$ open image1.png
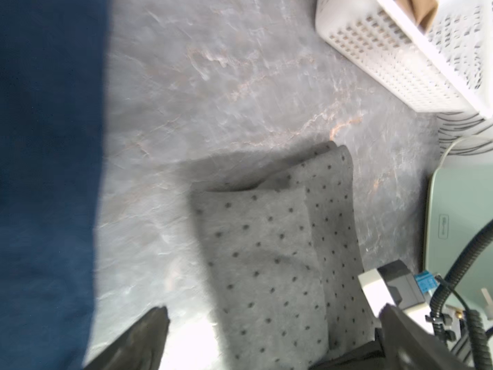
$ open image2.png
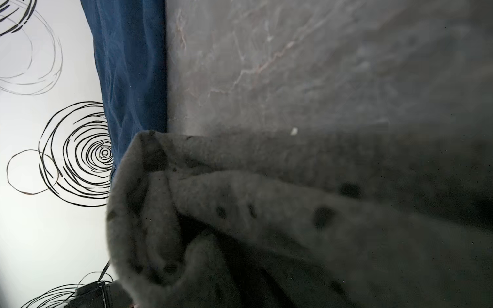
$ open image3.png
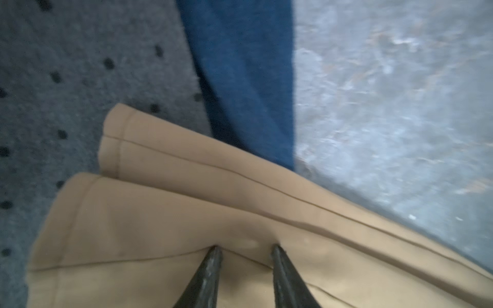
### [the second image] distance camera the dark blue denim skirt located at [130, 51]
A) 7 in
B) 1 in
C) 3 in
A) 7 in

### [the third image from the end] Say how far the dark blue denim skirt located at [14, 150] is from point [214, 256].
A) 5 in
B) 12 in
A) 5 in

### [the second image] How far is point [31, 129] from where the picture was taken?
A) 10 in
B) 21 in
B) 21 in

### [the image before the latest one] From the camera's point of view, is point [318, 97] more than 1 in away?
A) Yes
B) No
A) Yes

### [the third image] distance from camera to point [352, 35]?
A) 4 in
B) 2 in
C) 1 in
A) 4 in

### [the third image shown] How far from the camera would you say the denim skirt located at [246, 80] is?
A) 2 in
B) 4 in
B) 4 in

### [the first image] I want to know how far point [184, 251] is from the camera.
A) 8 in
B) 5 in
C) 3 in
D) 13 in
A) 8 in

